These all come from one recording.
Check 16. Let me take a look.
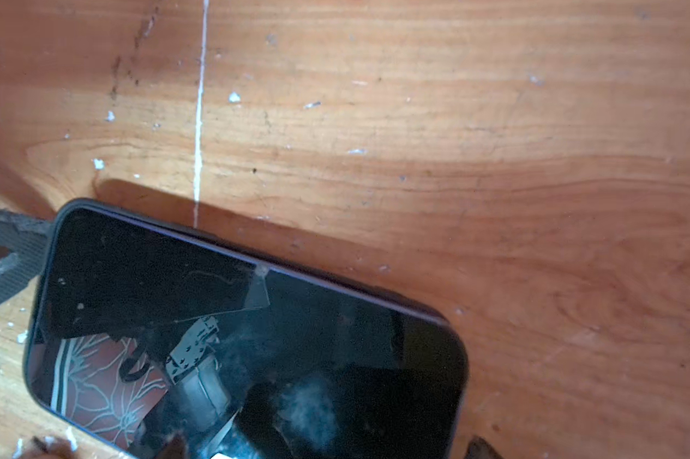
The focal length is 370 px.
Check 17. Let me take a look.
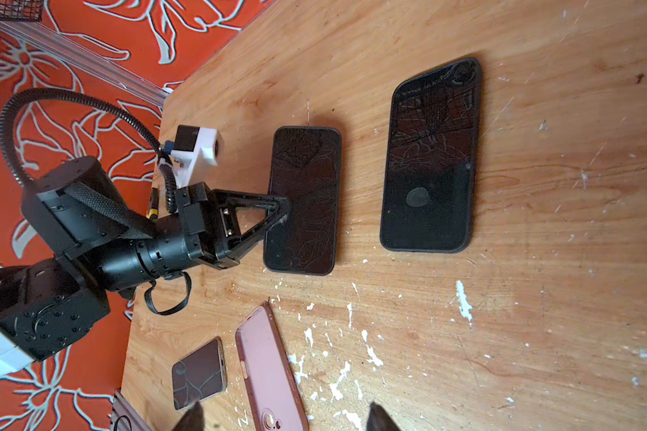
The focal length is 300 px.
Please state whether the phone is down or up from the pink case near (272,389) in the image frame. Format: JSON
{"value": "up"}
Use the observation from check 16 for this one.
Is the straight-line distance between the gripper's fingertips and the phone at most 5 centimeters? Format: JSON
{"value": true}
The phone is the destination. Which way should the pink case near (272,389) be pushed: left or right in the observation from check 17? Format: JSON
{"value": "right"}
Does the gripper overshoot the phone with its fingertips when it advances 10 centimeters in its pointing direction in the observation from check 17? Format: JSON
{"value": false}
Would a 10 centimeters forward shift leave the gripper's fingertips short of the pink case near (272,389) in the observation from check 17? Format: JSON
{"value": true}
